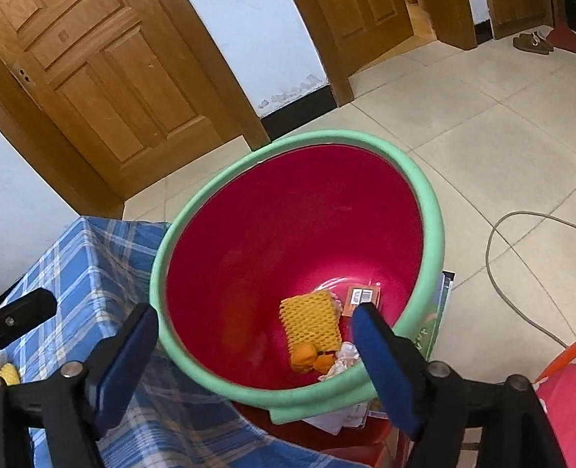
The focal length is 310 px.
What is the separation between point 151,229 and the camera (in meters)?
0.509

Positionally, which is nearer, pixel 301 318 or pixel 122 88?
pixel 301 318

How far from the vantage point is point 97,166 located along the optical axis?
4.505 feet

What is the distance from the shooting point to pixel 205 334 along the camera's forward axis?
28.4 cm

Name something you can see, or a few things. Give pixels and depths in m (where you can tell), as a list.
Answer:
- yellow foam net (311, 319)
- small orange packet (364, 297)
- tabletop (91, 269): 0.297 m

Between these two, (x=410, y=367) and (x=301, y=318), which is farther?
(x=301, y=318)

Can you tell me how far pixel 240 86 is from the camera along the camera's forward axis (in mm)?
1143

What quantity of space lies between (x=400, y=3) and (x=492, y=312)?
177.1cm

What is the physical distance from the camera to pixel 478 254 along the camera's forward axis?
0.683 meters

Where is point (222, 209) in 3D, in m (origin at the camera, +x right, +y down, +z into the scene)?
(-0.069, -0.026, 0.324)

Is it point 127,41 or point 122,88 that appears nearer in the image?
point 127,41

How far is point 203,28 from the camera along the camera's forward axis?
3.047 ft

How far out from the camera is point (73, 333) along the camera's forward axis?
236mm

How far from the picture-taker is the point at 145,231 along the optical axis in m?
0.496

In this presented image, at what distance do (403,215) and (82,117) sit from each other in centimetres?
151.8

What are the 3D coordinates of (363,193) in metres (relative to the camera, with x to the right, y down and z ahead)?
(0.077, -0.040, 0.307)

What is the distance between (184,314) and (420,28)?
2.215 metres

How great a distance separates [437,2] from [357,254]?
1.747m
